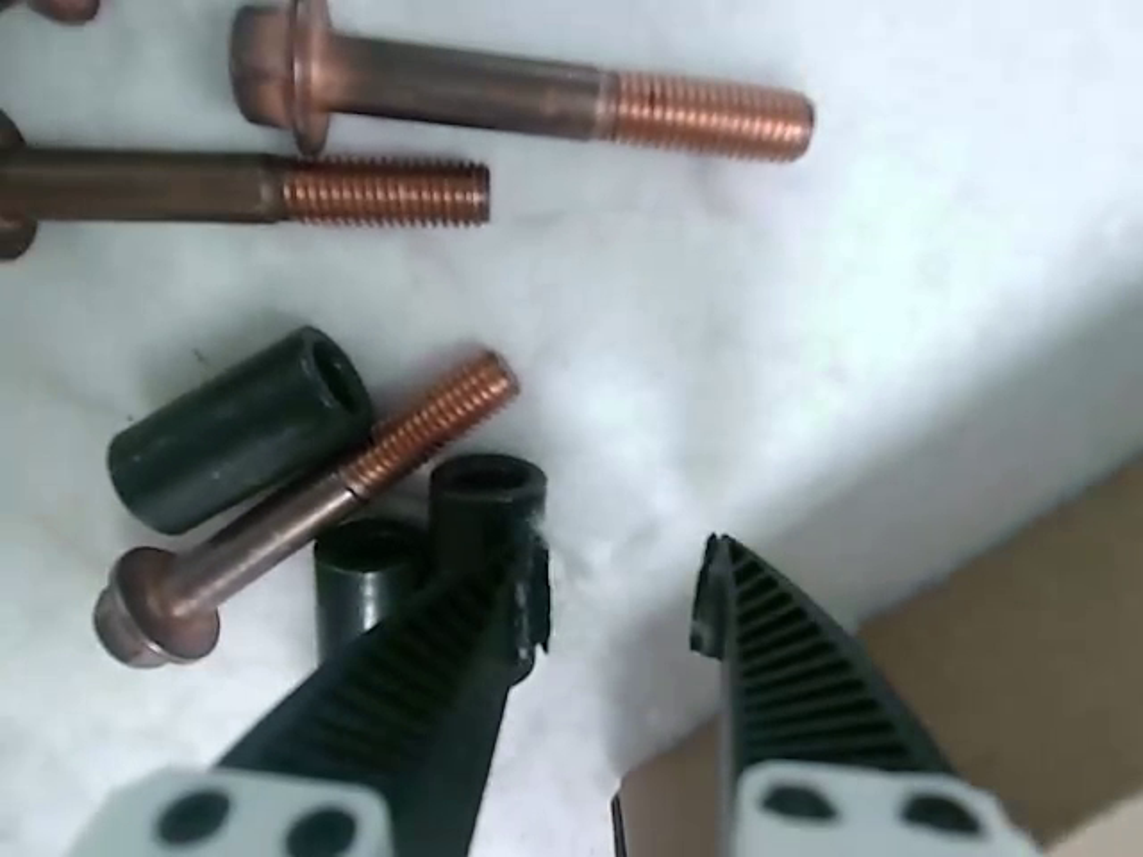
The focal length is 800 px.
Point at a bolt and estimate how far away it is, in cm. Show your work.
Pixel: (306, 509)
Edge pixels: (100, 641), (463, 434)
Apparent size = sqrt((463 - 100)^2 + (641 - 434)^2) = 418 px
Physical size: about 6.2 cm
Distance from the camera = focal length * physical size / apparent size = 800 * 6.2 / 418 = 11.9 cm
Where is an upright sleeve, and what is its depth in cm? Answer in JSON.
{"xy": [486, 499], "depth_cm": 11.8}
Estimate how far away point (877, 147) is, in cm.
11.4
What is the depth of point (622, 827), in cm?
14.0
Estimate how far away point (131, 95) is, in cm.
11.0
